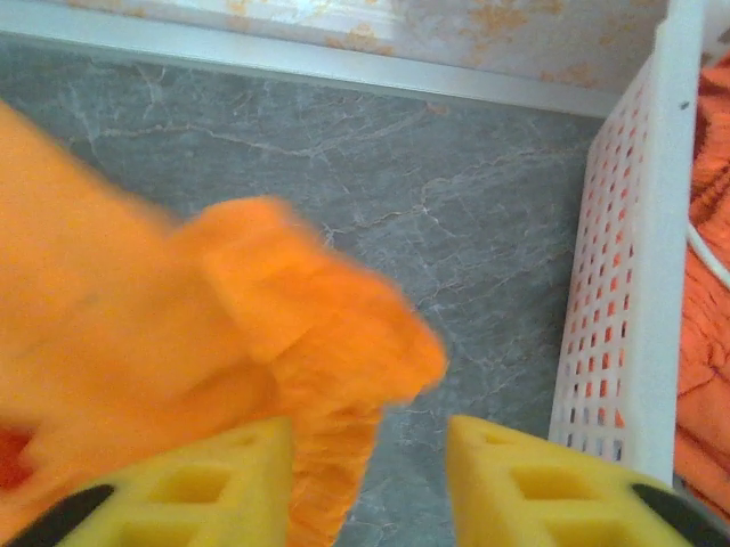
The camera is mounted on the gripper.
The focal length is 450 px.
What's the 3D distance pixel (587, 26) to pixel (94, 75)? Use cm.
Roughly 26.8 cm.
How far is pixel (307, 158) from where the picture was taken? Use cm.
Roughly 23.2 cm.
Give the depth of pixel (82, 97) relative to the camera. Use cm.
Roughly 21.7 cm.
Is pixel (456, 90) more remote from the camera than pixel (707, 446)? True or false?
True.
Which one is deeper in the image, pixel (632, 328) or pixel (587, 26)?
Pixel (587, 26).
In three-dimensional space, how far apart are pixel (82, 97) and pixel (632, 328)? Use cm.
Roughly 25.6 cm.
